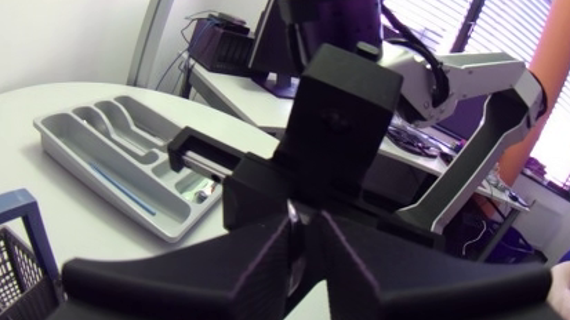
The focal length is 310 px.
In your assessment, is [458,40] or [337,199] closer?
[337,199]

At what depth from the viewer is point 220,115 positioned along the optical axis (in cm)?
94.3

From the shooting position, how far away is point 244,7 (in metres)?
1.988

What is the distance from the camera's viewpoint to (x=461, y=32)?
6.563 ft

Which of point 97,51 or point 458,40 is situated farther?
point 458,40

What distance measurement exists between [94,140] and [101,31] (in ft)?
2.049

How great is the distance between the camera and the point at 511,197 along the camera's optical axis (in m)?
1.459

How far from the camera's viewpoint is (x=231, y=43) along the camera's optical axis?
130.3 cm

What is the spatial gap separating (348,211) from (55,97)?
801 millimetres

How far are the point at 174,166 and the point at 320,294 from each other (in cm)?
37.3

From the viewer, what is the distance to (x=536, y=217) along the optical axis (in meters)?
2.389

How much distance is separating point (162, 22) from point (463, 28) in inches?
86.07

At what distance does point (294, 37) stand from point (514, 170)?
238.3 cm

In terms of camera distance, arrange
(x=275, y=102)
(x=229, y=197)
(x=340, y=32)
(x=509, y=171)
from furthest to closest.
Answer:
1. (x=509, y=171)
2. (x=275, y=102)
3. (x=340, y=32)
4. (x=229, y=197)

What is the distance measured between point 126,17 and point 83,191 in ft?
2.759

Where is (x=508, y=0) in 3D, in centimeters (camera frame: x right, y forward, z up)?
(180.0, 181.1, 127.7)

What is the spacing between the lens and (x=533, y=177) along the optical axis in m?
2.188

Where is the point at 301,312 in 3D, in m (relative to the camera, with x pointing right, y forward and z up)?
(0.021, 0.416, -0.222)

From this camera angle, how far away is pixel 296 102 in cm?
13.7

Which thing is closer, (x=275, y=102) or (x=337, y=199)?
(x=337, y=199)

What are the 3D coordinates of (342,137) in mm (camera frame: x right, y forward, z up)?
(26, 140, 10)

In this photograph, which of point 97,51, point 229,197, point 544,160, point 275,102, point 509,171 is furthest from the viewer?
point 544,160

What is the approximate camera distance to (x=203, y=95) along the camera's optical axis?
1356 mm
